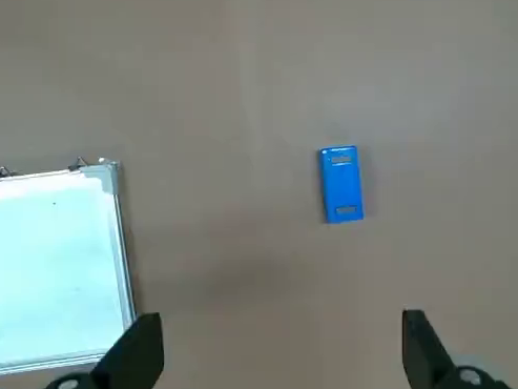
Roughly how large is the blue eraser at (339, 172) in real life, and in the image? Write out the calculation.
Real size ≈ 10.9 cm
Edges: (337, 146), (345, 221)
Apparent size = √((345 − 337)² + (221 − 146)²) = 75 px
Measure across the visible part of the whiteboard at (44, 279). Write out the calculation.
Real size ≈ 29.2 cm
Edges: (32, 175), (55, 365)
Apparent size = √((55 − 32)² + (365 − 175)²) = 191 px
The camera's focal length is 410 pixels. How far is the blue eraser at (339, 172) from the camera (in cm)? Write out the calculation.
Distance = focal length × real size ÷ apparent size = 410 × 10.9 ÷ 75 = 59.6 cm
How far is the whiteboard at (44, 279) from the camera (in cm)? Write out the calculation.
Distance = focal length × real size ÷ apparent size = 410 × 29.2 ÷ 191 = 62.7 cm
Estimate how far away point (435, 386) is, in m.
0.10
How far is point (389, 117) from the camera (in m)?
0.62
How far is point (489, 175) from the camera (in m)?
0.62
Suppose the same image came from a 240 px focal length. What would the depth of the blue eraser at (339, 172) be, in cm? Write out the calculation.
Distance = focal length × real size ÷ apparent size = 240 × 10.9 ÷ 75 = 34.9 cm
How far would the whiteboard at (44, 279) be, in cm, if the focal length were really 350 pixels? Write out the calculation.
Distance = focal length × real size ÷ apparent size = 350 × 29.2 ÷ 191 = 53.5 cm
